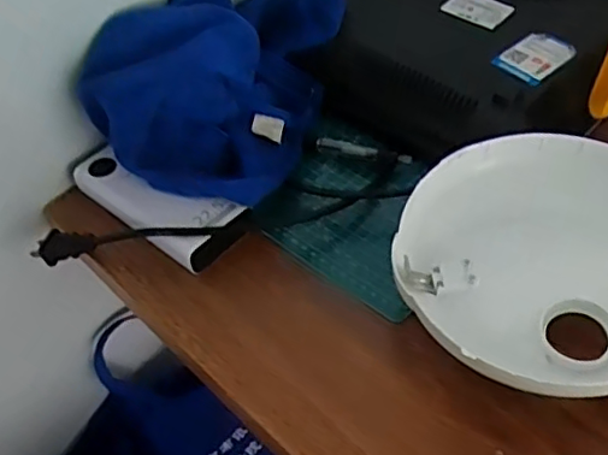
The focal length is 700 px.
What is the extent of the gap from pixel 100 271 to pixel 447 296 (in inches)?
10.72

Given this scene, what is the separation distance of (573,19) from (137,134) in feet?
1.305

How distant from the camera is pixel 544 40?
0.593m

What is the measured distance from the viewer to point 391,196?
22.62 inches

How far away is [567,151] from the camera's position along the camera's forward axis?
50.8cm

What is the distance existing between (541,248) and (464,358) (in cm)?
11.3

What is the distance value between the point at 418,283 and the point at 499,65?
0.219 metres

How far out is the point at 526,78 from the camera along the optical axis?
566 millimetres

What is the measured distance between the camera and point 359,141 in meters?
0.619

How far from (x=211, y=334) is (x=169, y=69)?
196 millimetres

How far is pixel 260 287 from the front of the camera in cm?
52.1

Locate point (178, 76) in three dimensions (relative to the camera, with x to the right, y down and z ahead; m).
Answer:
(-0.092, -0.111, 0.533)

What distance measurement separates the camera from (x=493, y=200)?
19.41 inches

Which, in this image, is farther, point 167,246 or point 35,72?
point 167,246

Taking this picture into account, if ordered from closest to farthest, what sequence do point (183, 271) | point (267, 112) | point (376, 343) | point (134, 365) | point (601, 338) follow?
point (601, 338) → point (376, 343) → point (183, 271) → point (267, 112) → point (134, 365)

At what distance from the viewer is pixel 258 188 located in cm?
55.4

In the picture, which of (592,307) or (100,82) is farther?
(100,82)

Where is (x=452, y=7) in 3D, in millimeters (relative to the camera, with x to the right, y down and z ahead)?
(133, -197, 634)

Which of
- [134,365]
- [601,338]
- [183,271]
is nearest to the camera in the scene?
[601,338]

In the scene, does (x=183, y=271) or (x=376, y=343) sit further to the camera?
(x=183, y=271)

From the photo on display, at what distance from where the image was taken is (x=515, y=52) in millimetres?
585

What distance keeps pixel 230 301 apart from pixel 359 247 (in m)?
0.106

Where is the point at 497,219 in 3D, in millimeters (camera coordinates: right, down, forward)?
(136, -6, 486)
